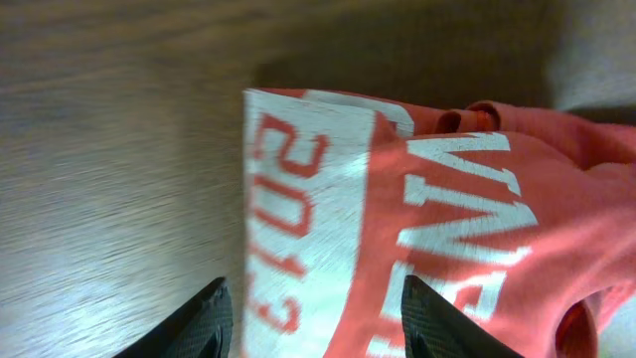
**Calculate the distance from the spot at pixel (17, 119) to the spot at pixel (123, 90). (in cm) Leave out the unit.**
3.7

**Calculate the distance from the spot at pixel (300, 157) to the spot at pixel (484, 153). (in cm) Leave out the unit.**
7.7

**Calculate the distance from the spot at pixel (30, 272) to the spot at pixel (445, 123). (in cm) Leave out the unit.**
19.2

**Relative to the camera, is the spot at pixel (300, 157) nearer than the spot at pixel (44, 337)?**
yep

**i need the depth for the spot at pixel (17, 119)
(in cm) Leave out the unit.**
11.4

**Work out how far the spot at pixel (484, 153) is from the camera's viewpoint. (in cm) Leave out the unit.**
13.4

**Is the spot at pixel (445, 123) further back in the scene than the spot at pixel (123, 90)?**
yep

